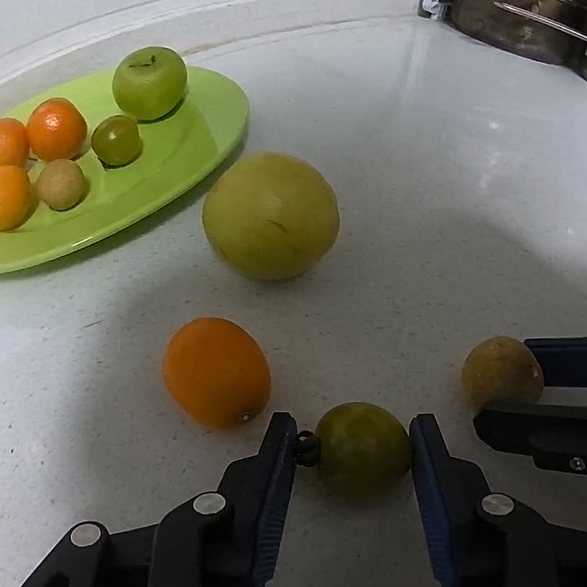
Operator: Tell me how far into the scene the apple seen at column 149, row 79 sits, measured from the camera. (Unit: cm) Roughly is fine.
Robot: About 20 centimeters.
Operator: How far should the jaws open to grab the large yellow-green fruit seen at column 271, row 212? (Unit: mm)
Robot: About 47 millimeters.
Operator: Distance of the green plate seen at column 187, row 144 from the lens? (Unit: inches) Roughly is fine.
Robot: About 8 inches.
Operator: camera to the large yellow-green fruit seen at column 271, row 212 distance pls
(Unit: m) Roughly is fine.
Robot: About 0.14 meters.
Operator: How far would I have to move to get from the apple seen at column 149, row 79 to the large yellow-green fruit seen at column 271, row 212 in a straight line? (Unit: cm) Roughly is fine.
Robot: About 16 centimeters.
